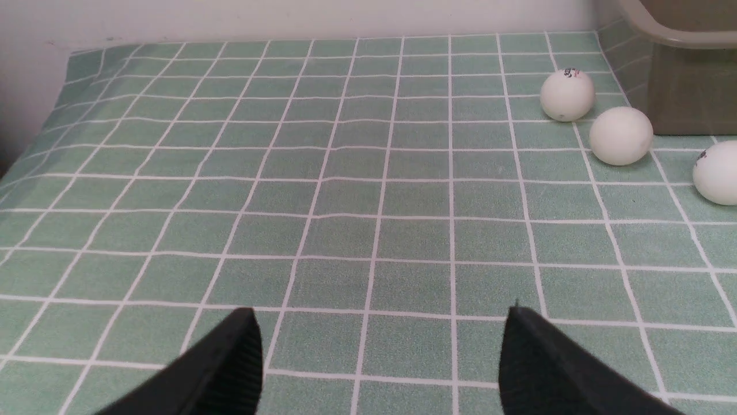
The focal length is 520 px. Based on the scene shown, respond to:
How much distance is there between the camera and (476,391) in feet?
0.812

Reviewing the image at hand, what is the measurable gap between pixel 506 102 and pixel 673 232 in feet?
0.571

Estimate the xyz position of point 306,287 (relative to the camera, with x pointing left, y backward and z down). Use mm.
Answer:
(37, -302, 42)

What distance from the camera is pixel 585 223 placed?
12.79 inches

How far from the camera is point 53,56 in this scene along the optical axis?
0.597 metres

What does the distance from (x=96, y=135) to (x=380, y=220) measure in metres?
0.266

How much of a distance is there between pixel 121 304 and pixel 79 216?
99mm

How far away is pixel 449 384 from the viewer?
251 mm

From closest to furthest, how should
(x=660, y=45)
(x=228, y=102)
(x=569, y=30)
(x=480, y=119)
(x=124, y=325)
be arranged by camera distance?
(x=124, y=325) < (x=660, y=45) < (x=480, y=119) < (x=228, y=102) < (x=569, y=30)

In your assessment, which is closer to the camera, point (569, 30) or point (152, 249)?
point (152, 249)

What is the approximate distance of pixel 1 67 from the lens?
0.610 metres

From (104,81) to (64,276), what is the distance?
0.871 ft

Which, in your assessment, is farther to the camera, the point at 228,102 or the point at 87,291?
the point at 228,102

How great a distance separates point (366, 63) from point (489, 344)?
327 millimetres

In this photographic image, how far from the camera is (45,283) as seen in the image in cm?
31.7

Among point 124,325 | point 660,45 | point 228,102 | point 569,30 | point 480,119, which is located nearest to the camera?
point 124,325

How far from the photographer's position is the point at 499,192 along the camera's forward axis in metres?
0.352

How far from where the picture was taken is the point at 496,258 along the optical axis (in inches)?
12.13

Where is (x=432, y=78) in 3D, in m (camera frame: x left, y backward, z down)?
(-0.056, -0.475, -0.124)

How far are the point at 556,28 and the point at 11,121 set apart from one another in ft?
2.178

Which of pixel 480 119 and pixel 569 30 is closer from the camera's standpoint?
pixel 480 119

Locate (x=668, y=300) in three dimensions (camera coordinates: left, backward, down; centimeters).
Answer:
(-15.8, -27.8, 4.6)

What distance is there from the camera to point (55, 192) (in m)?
0.385
